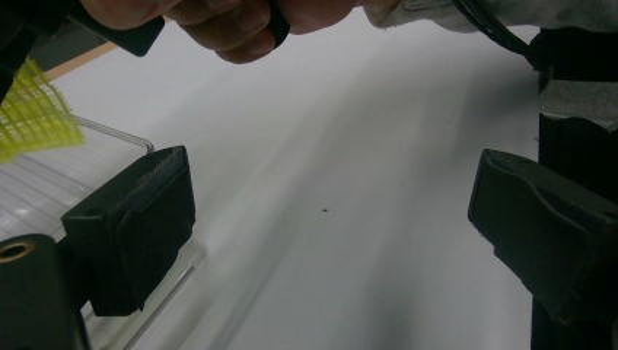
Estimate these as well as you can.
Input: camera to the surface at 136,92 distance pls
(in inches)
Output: 13.2
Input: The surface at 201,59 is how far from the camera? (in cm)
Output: 38.4
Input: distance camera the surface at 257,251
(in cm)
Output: 18.2
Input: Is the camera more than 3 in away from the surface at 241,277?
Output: yep
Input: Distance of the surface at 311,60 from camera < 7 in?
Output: nope
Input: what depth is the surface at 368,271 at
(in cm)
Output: 16.6
